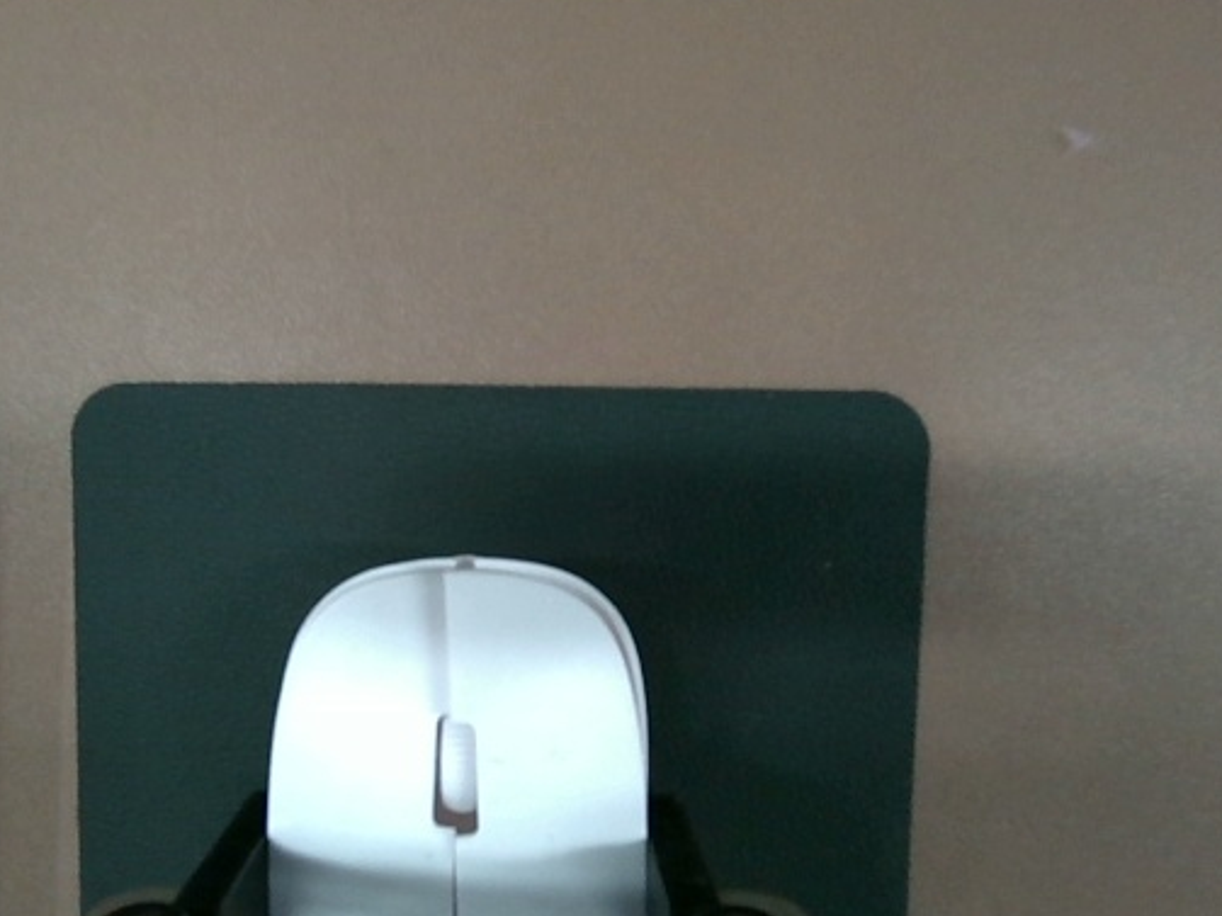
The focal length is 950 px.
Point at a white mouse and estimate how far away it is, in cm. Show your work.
Pixel: (457, 788)
Endpoints: (268, 823), (645, 823)
Span in pixels = 645 − 268 = 377 px
Physical span ≈ 5.7 cm
Depth = focal length × physical span ÷ span in pixels = 950 × 5.7 ÷ 377 = 14.4 cm
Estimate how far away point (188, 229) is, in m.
0.18
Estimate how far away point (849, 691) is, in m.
0.18
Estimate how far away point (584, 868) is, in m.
0.14
